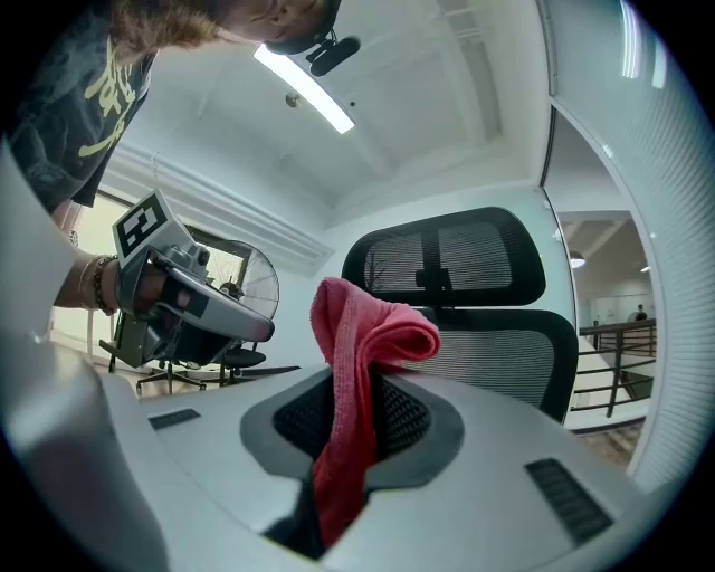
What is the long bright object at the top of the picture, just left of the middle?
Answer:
A ceiling light
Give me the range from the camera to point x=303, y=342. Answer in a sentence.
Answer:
Point x=303, y=342 appears at a camera distance of 2.6 m.
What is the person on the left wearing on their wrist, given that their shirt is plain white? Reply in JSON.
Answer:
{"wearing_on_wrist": "a beaded bracelet", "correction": "The shirt is not plain white; it is dark with yellowish markings."}
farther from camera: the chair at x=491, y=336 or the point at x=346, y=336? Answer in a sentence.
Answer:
Given the chair at x=491, y=336 and the point at x=346, y=336, the farther one from the lens is the chair.
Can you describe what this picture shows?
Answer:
A fisheye view of a bright indoor space shows a gripper holding a piece of fabric in front of a mesh-backed seat, while a person on the left holds another handheld device.
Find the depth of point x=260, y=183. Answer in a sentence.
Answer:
The camera depth at point x=260, y=183 is 2.1 m.
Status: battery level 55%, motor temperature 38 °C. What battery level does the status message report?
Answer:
The battery level is 55%.
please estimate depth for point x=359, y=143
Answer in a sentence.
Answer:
The image puts point x=359, y=143 at a depth of 1.9 m.
